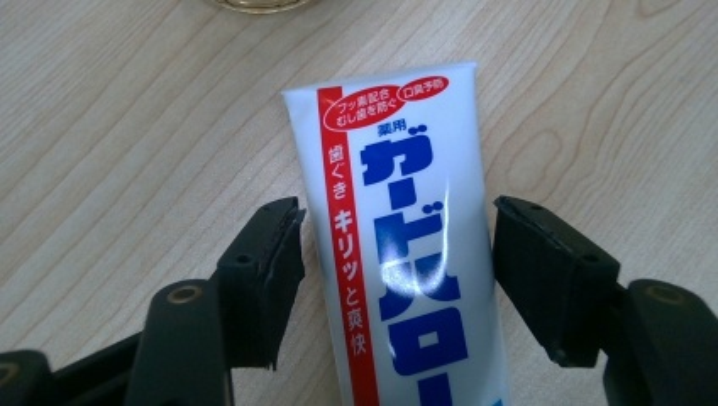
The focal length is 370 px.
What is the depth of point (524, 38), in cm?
12.7
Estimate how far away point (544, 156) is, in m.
0.12
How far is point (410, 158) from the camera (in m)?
0.10
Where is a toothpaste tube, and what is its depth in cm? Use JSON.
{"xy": [385, 127], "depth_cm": 10.4}
